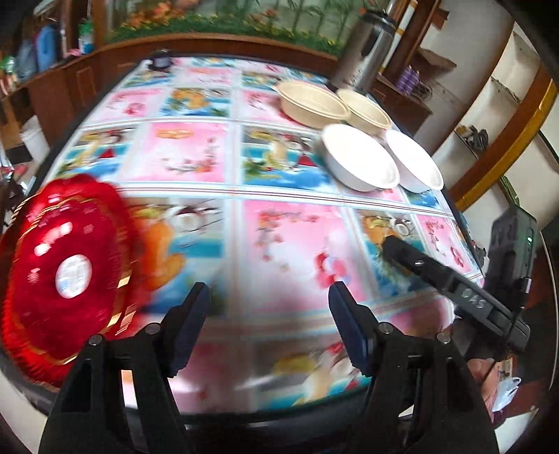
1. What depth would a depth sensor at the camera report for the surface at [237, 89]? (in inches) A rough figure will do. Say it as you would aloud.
Fifteen inches
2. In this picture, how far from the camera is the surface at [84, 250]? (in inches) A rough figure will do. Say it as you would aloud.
Six inches
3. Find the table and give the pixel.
[196, 154]
